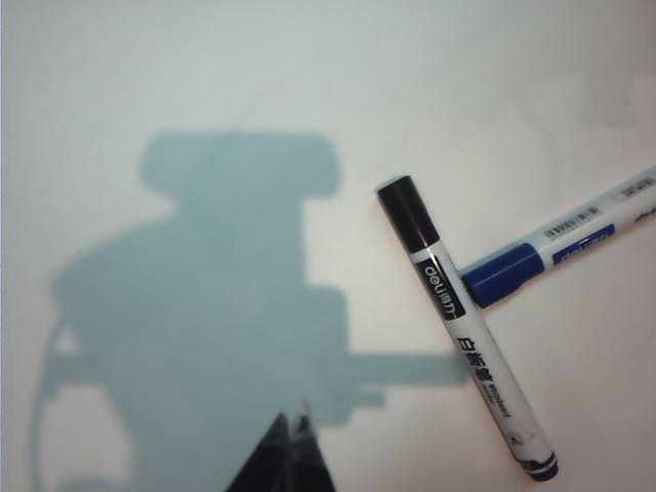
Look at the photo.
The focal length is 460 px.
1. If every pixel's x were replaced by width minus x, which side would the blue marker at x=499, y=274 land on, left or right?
left
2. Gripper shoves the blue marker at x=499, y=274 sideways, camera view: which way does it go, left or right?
right
